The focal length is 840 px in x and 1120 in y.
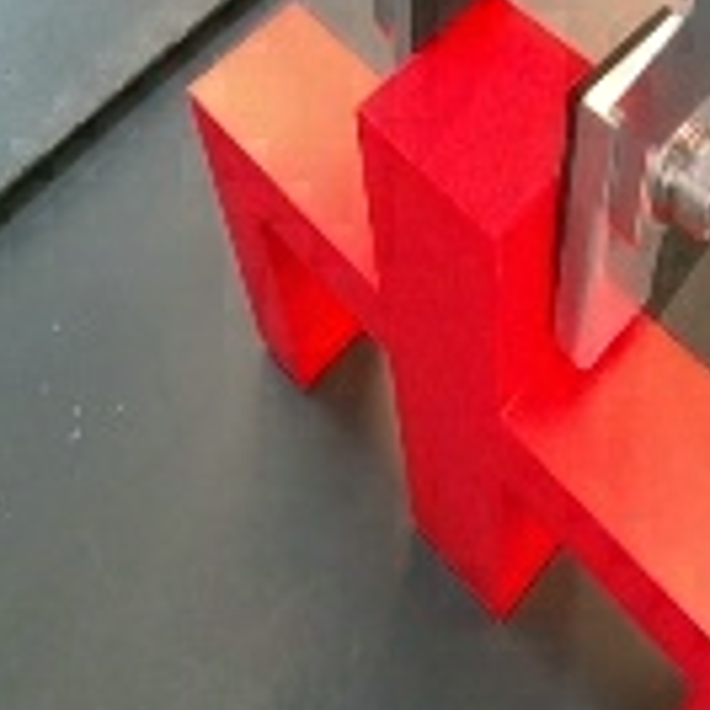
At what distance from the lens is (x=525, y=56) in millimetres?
141

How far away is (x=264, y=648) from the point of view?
7.85 inches

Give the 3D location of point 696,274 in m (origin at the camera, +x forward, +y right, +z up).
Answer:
(0.221, 0.094, 0.017)

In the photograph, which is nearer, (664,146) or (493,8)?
(664,146)

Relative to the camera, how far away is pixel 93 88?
11.34 inches

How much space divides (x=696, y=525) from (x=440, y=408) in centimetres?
5.6

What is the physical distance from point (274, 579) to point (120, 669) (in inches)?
1.53

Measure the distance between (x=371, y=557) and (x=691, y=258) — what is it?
10.7 centimetres

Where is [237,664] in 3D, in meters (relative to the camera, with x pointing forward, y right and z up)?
(0.199, -0.027, -0.055)

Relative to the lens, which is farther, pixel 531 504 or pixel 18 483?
pixel 18 483

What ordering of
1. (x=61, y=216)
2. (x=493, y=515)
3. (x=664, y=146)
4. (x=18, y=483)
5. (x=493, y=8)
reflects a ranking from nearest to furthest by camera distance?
1. (x=664, y=146)
2. (x=493, y=8)
3. (x=493, y=515)
4. (x=18, y=483)
5. (x=61, y=216)

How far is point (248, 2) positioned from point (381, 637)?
19.3cm

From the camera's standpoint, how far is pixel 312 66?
201 millimetres

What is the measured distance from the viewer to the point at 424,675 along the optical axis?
190mm

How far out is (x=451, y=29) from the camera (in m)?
0.15

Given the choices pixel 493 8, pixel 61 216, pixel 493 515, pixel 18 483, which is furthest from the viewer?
pixel 61 216

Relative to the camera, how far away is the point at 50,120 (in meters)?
0.28

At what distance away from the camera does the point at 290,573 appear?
207mm

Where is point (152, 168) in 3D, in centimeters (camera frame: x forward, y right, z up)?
(28.1, -6.4, 4.5)

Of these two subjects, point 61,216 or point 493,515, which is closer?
point 493,515

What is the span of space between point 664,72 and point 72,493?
175 millimetres

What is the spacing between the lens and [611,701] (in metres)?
0.18
